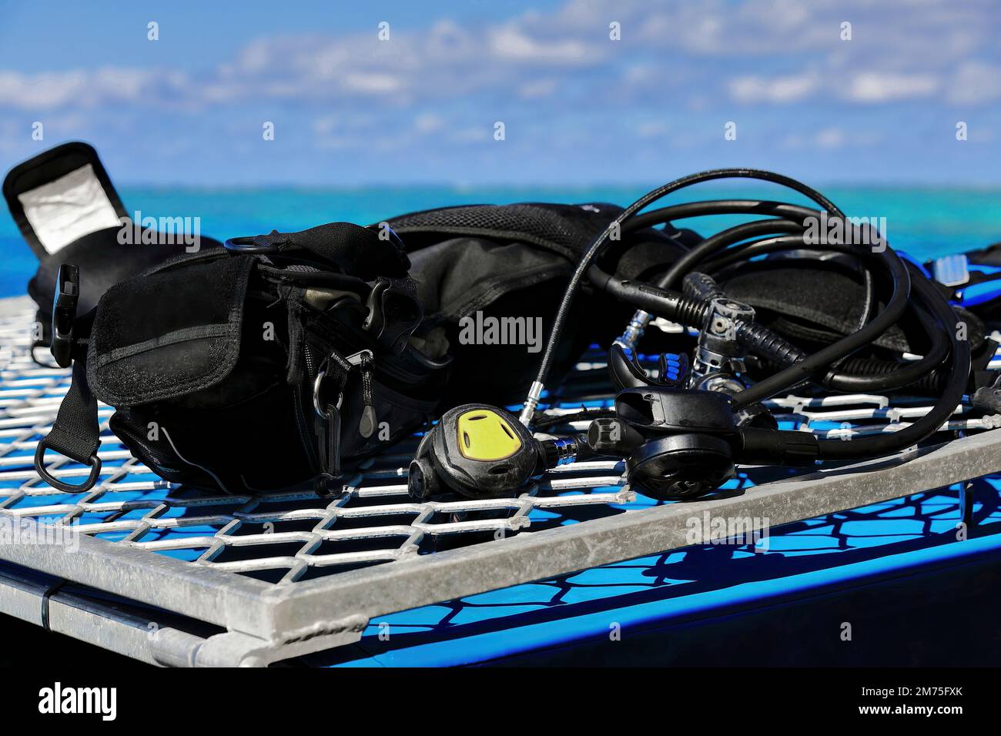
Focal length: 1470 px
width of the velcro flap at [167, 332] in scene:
0.089 meters
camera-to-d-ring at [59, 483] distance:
1.052 meters
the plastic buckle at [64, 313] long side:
0.072 meters
